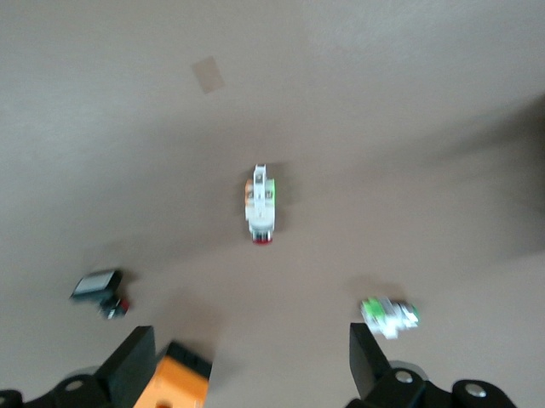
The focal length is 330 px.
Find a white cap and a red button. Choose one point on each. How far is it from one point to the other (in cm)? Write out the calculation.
White cap: at (100, 287), depth ≈ 37.9 cm
Red button: at (261, 208), depth ≈ 33.4 cm
Difference in the image plane ≈ 20.8 cm
Depth difference = 37.9 − 33.4 = 4.5 cm
Distance = √(difference in the image plane² + depth difference²) = √(20.8² + 4.5²) = 21.3 cm
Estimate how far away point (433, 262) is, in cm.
39.7
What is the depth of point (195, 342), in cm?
45.0
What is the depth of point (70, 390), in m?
0.100
